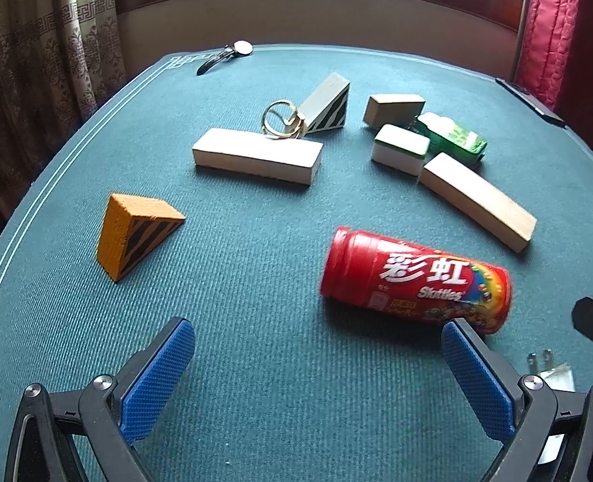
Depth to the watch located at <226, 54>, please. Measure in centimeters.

It's roughly 36.2 centimeters from the lens.

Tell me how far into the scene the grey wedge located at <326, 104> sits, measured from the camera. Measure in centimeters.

21.7 centimeters or so.

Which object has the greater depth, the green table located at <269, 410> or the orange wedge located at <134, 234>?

The orange wedge.

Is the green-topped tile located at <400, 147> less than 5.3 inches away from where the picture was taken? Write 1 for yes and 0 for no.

0

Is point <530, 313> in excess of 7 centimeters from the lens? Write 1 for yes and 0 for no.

1

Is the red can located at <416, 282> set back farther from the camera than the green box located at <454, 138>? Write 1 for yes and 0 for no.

0

